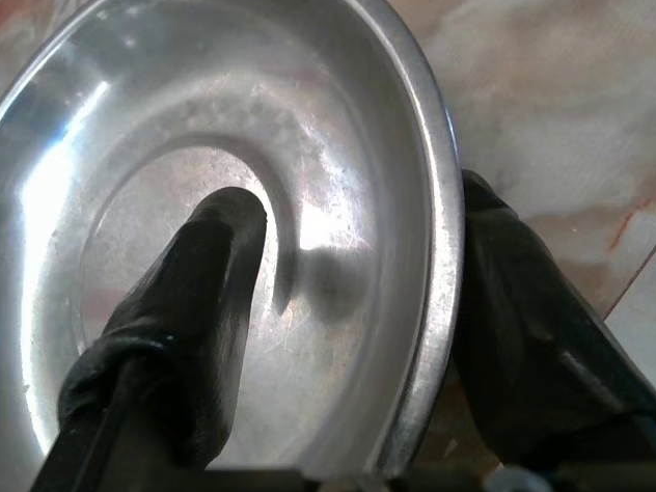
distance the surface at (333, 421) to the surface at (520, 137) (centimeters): 8.4
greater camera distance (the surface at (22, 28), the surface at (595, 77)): surface at (22, 28)
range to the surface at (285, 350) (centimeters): 11.6
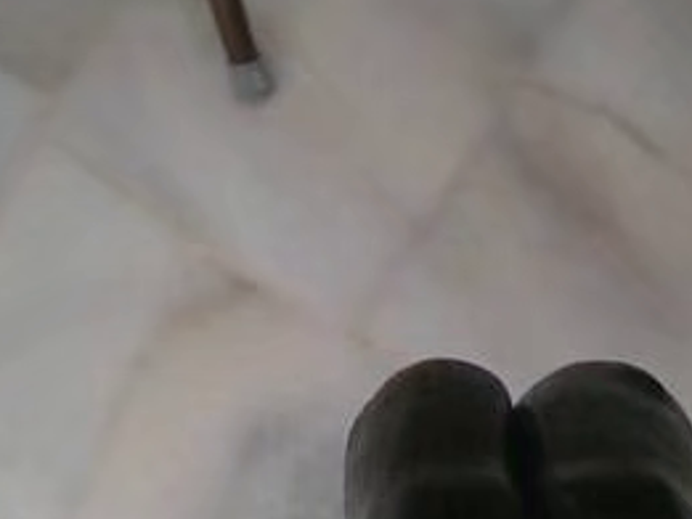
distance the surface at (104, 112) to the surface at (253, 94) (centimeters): 10.5
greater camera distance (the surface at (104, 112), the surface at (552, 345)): surface at (104, 112)
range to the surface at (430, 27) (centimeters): 68.0
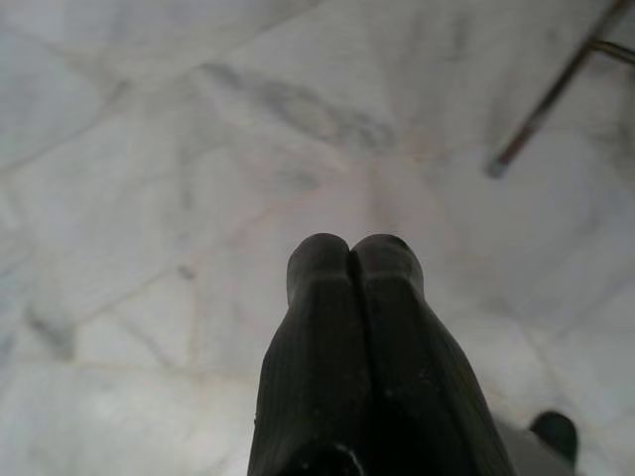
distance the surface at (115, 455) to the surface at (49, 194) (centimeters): 48.3
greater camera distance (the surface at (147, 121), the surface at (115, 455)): surface at (147, 121)
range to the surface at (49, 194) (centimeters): 74.9
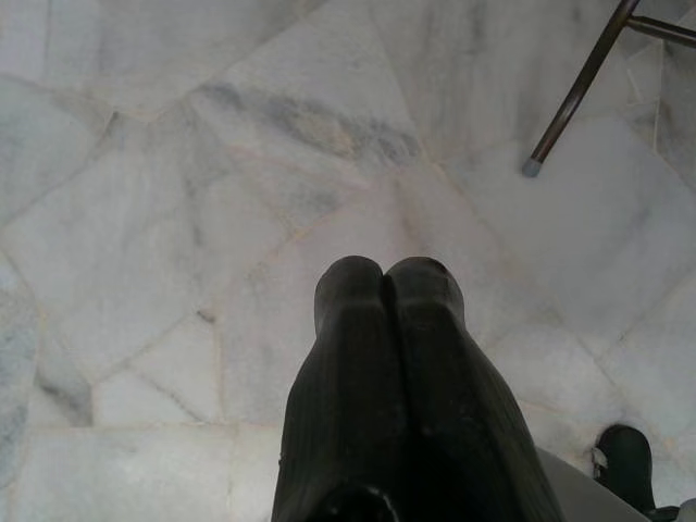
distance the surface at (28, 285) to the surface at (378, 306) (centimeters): 79.5
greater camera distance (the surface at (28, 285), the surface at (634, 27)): surface at (28, 285)
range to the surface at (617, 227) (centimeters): 64.4
